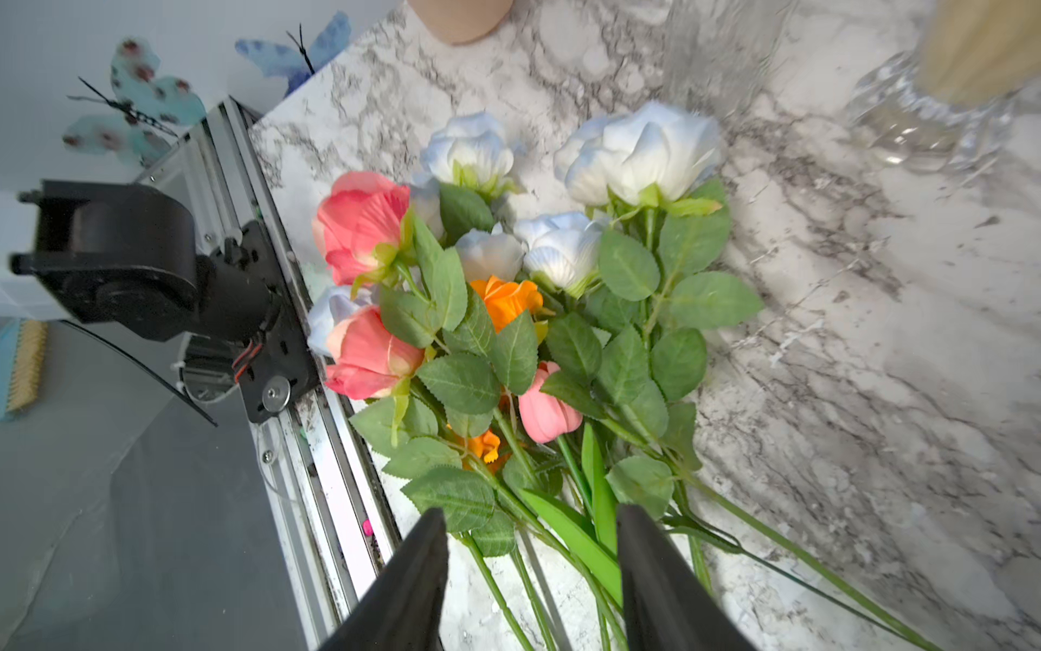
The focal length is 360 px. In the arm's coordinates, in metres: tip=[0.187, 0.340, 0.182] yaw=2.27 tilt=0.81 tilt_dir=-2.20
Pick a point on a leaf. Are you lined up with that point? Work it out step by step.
Leaf: pixel (450, 489)
Spot straight below the gripper: (577, 486)
Offset right in the picture ≈ -0.085 m
Offset up in the picture ≈ -0.004 m
Picture right, in the arm's axes = (cos(yaw), sin(yaw)) = (cos(2.27), sin(2.27)) = (-0.644, 0.765)
Picture up, in the arm's axes = (-sin(yaw), cos(yaw)) = (-0.765, -0.644)
Move = offset right × picture right + offset up × picture up = -0.085 × (-0.644, 0.765) + (-0.004) × (-0.765, -0.644) = (0.058, -0.062) m
Target = tip + move = (0.187, 0.340) + (0.058, -0.062) = (0.245, 0.278) m
Length of the move = √(0.058² + (-0.062)²) = 0.085 m
Lined up (within 0.02 m)? 0.085 ≥ 0.02, so no
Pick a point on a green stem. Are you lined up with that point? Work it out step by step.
Green stem: pixel (515, 554)
Spot straight below the gripper: (577, 486)
Offset right in the picture ≈ -0.049 m
Offset up in the picture ≈ -0.045 m
Picture right, in the arm's axes = (cos(yaw), sin(yaw)) = (cos(2.27), sin(2.27)) = (-0.644, 0.765)
Picture up, in the arm's axes = (-sin(yaw), cos(yaw)) = (-0.765, -0.644)
Move = offset right × picture right + offset up × picture up = -0.049 × (-0.644, 0.765) + (-0.045) × (-0.765, -0.644) = (0.066, -0.009) m
Target = tip + move = (0.187, 0.340) + (0.066, -0.009) = (0.253, 0.331) m
Length of the move = √(0.066² + (-0.009)²) = 0.067 m
Lined up (within 0.02 m)? 0.067 ≥ 0.02, so no
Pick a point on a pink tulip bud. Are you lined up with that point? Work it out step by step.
Pink tulip bud: pixel (551, 416)
Spot straight below the gripper: (577, 486)
Offset right in the picture ≈ -0.012 m
Offset up in the picture ≈ 0.037 m
Picture right, in the arm's axes = (cos(yaw), sin(yaw)) = (cos(2.27), sin(2.27)) = (-0.644, 0.765)
Picture up, in the arm's axes = (-sin(yaw), cos(yaw)) = (-0.765, -0.644)
Move = offset right × picture right + offset up × picture up = -0.012 × (-0.644, 0.765) + 0.037 × (-0.765, -0.644) = (-0.021, -0.033) m
Target = tip + move = (0.187, 0.340) + (-0.021, -0.033) = (0.166, 0.307) m
Length of the move = √((-0.021)² + (-0.033)²) = 0.039 m
Lined up (within 0.02 m)? 0.039 ≥ 0.02, so no
